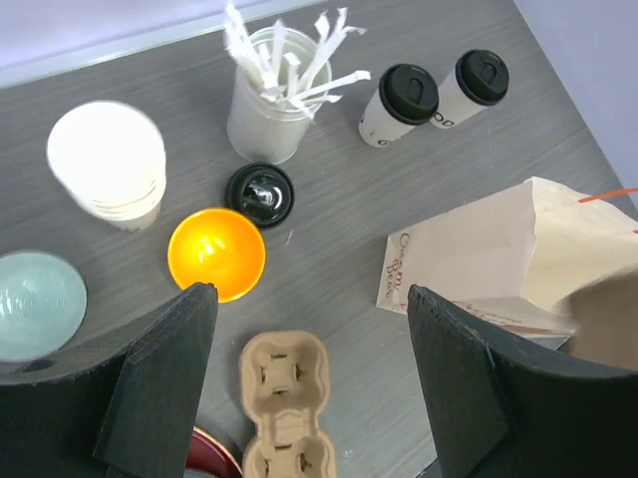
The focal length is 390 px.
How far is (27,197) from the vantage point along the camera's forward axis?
1.523 feet

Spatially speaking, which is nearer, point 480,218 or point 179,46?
point 480,218

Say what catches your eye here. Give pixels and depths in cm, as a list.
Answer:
- paper bag [469, 259]: 39.7 cm

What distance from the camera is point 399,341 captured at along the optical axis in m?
0.569

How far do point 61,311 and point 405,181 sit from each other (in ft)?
1.633

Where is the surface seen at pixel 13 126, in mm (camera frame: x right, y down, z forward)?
(-377, -141, 476)

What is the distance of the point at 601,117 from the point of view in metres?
0.789

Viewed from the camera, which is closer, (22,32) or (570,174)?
(22,32)

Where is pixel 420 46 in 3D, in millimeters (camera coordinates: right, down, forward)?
(181, -352, 701)

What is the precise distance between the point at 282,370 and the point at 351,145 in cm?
34.9

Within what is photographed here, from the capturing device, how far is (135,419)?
82 millimetres

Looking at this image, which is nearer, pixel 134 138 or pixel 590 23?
pixel 134 138

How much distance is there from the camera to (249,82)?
0.411 m

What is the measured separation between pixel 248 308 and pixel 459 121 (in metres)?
0.454

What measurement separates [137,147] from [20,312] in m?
0.241

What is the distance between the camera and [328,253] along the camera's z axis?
1.853 ft

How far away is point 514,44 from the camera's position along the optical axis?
0.778 metres

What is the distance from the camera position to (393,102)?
51.4cm
